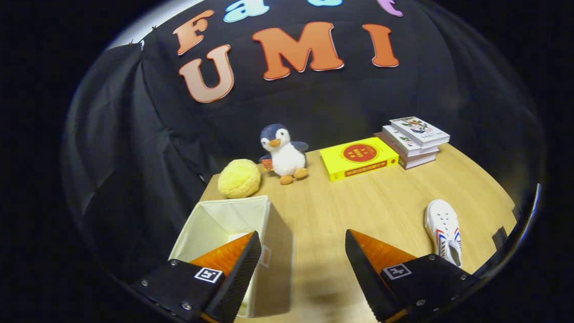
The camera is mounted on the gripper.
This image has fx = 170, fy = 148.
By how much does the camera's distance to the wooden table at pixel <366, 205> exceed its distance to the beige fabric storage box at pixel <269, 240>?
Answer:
14.6 cm
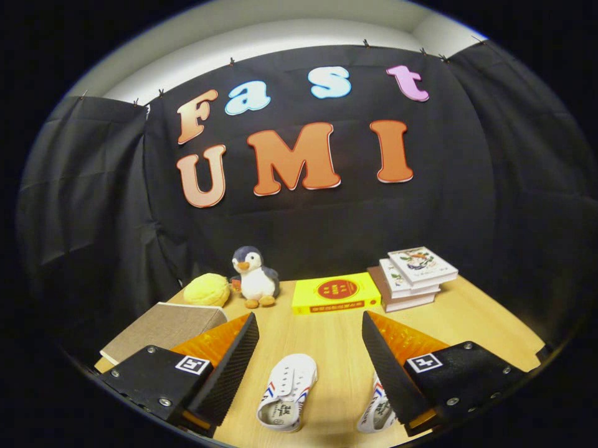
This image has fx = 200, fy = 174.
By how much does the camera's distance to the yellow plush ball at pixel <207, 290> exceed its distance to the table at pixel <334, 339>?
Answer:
17.6 cm
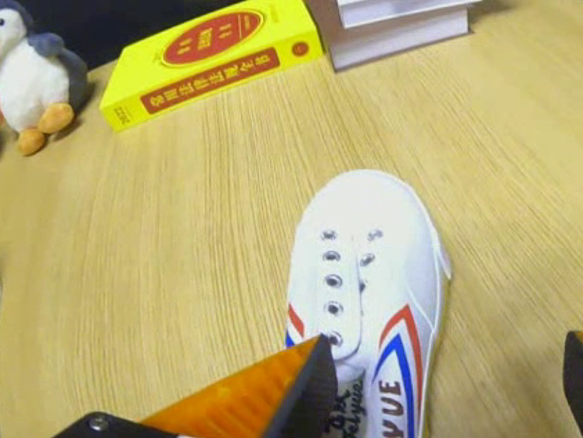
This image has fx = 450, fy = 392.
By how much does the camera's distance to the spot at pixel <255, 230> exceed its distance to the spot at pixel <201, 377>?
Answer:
7.0 cm
